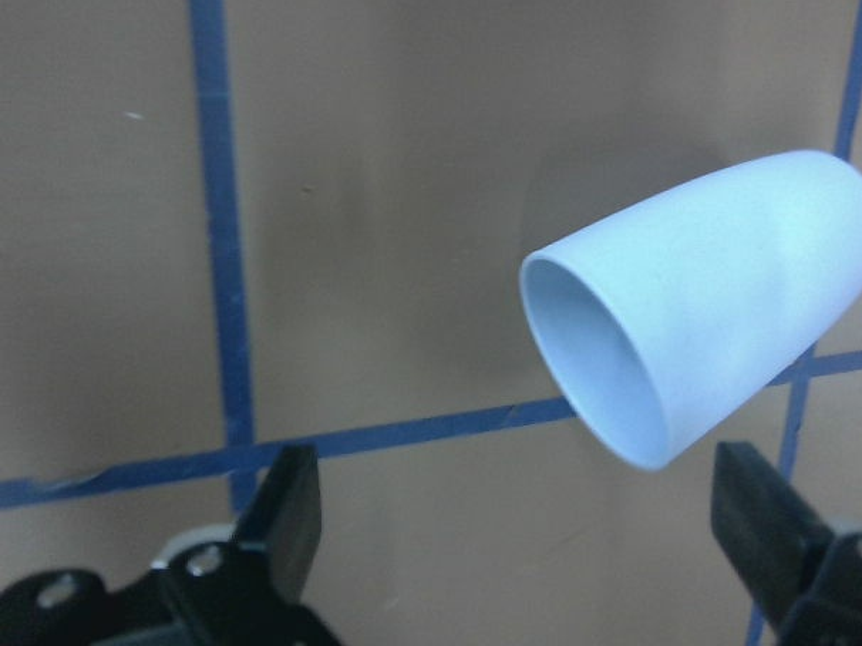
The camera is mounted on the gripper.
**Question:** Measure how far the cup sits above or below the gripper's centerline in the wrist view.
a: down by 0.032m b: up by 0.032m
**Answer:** b

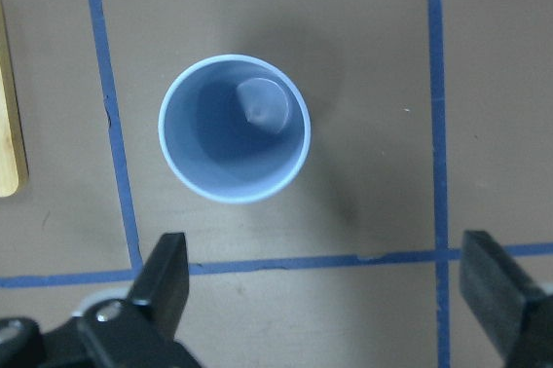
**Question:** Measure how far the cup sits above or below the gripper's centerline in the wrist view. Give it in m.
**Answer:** up by 0.011m

